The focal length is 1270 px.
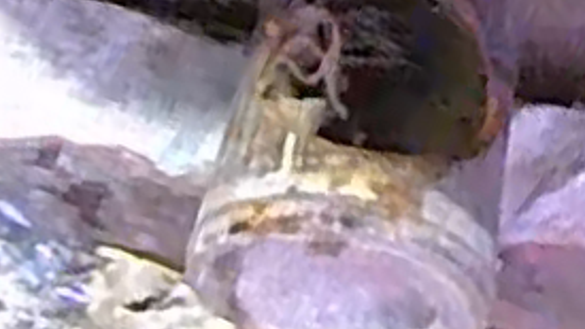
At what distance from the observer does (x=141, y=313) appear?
1.269 ft

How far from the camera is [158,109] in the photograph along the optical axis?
0.367 metres

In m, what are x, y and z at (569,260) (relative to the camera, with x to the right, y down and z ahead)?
(0.079, 0.027, 0.356)

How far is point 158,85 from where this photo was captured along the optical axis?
369 mm

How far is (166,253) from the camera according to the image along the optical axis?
383 millimetres

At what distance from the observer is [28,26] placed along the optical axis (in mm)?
382

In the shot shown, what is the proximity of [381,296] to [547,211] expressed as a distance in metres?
0.060

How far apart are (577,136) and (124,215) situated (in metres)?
0.135

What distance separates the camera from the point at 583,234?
14.01 inches

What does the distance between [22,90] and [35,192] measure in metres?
0.030

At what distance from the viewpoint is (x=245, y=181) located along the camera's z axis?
11.62 inches

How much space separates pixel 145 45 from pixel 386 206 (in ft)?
0.400

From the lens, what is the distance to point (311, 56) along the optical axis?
1.056 feet

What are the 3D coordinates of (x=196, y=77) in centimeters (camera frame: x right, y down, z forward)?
(-2.8, -2.5, 37.1)

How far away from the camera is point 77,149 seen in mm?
365

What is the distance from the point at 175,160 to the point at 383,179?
0.308 feet

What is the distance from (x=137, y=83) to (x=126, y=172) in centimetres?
2.7

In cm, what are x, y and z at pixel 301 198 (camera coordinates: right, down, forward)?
(0.2, 0.8, 28.3)
